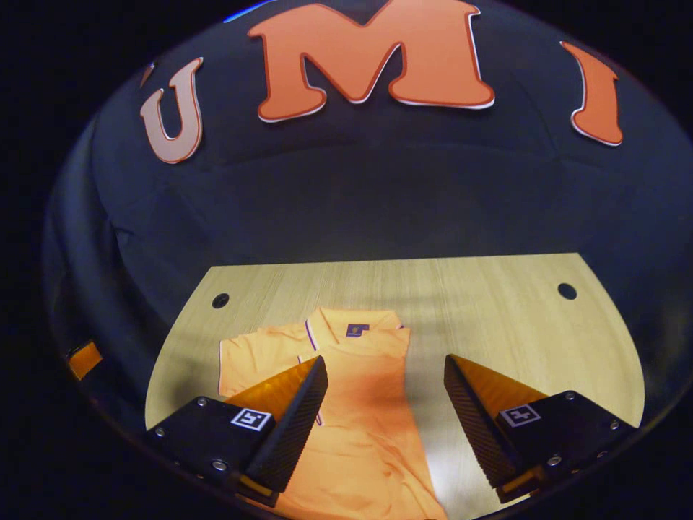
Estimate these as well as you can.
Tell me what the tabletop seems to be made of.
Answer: It seems to be made of wood or a wood-grain laminate.
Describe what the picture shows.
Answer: A wide-angle view past two black-and-orange gripper fingers shows a collared shirt lying on a pale tabletop, with large letters on a dark backdrop behind it.
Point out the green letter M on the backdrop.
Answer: The letter M on the backdrop is orange, not green.
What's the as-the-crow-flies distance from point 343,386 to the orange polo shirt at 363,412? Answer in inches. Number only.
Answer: 2.3
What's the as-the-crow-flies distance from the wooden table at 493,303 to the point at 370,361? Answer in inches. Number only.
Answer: 10.6
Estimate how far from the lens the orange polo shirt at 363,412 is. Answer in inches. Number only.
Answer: 10.4
